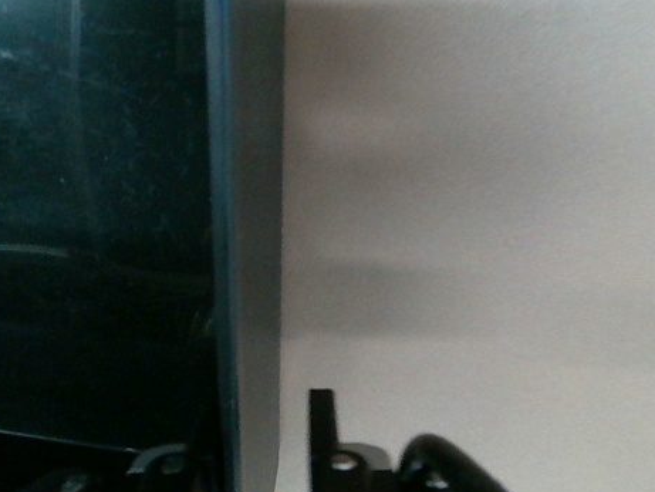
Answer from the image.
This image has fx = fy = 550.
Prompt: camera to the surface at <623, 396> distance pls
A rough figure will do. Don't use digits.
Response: two hundred thirty-one millimetres

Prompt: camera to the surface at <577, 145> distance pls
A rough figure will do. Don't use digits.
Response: one hundred eighty-eight millimetres

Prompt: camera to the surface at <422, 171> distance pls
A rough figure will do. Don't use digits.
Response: one hundred ninety-eight millimetres

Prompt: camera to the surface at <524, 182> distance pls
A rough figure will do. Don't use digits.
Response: one hundred ninety-six millimetres

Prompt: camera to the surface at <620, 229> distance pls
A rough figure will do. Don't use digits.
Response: two hundred millimetres

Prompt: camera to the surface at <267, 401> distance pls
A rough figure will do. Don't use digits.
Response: one hundred eighty-three millimetres

